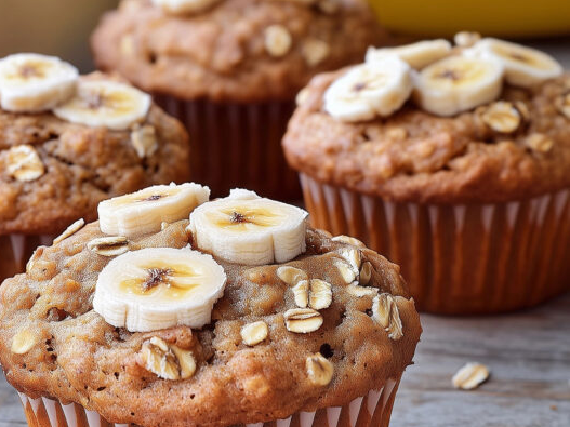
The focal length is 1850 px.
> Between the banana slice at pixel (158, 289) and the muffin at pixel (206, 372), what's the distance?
Around 0.019 metres
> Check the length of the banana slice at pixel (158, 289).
Around 0.025 metres
